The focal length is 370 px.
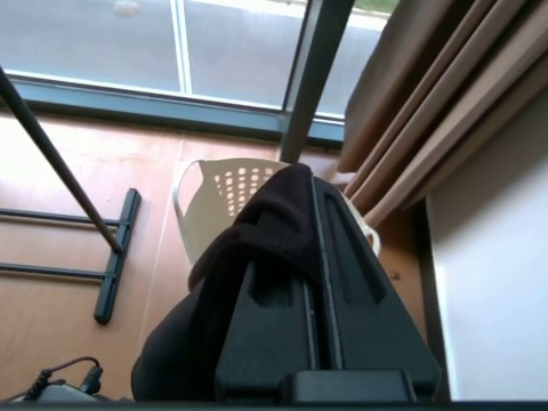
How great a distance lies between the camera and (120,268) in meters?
0.90

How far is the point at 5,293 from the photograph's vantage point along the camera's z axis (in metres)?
0.83

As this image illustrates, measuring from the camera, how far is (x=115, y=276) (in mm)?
881

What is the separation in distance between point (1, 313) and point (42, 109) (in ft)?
1.86

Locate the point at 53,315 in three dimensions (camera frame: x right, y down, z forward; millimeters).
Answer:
(-502, 251, 833)

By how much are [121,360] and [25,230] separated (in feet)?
1.30

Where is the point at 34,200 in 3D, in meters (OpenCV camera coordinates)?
(-0.603, -0.013, 0.925)

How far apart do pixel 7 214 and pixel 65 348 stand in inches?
14.29

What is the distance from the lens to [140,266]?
910mm

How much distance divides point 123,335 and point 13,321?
0.24m

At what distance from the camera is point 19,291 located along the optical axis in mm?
840

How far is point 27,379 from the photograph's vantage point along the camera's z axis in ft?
2.61

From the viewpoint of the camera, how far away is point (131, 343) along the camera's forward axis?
2.757 ft

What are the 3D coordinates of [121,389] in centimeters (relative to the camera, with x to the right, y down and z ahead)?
(-33.4, 40.5, 80.3)

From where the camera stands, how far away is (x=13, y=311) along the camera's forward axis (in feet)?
2.70

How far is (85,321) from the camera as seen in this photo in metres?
0.84
